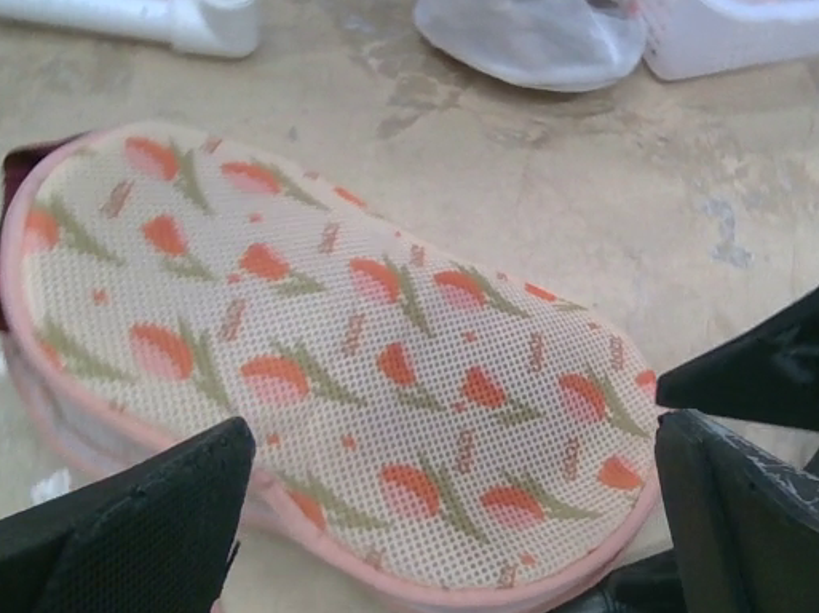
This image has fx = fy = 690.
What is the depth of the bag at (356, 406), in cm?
31.7
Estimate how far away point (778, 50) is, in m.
0.534
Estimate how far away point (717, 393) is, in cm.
24.5
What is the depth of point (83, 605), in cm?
8.8
